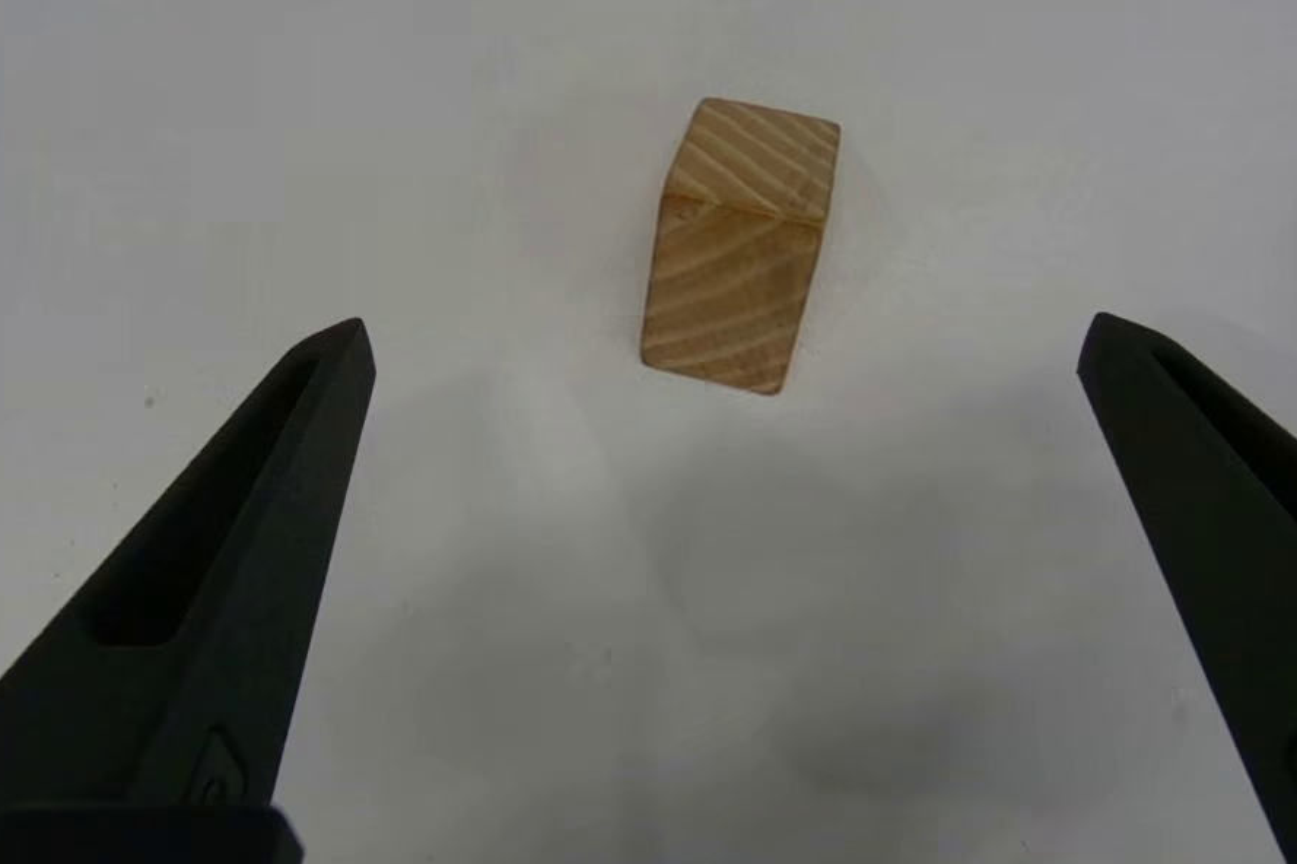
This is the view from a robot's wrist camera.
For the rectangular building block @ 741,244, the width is 1 in.
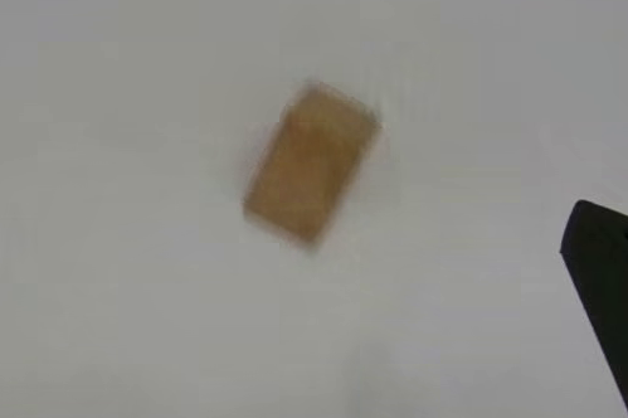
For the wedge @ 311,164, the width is 1 in.
